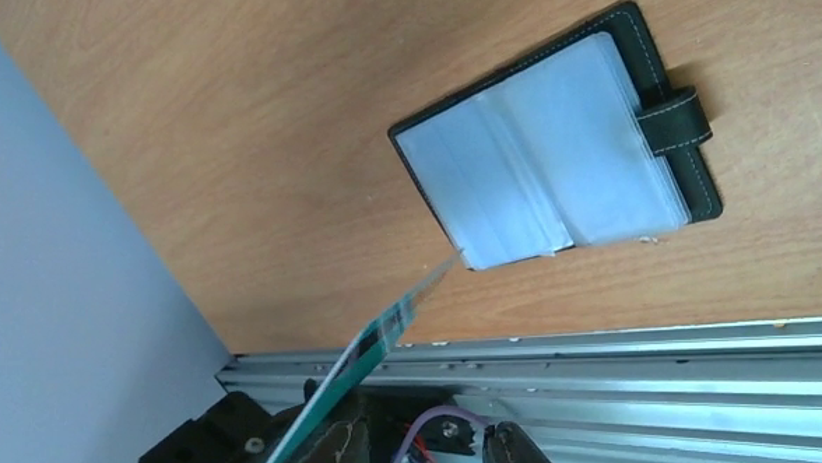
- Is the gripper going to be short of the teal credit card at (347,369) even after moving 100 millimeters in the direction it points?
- no
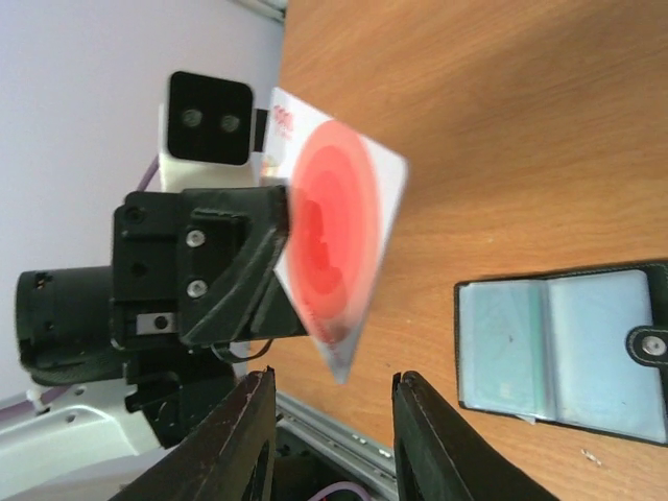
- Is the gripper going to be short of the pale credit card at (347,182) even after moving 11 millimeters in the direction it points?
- yes
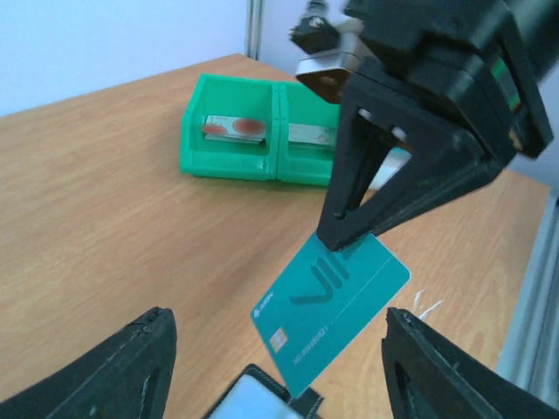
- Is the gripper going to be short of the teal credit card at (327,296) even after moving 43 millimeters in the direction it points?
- yes
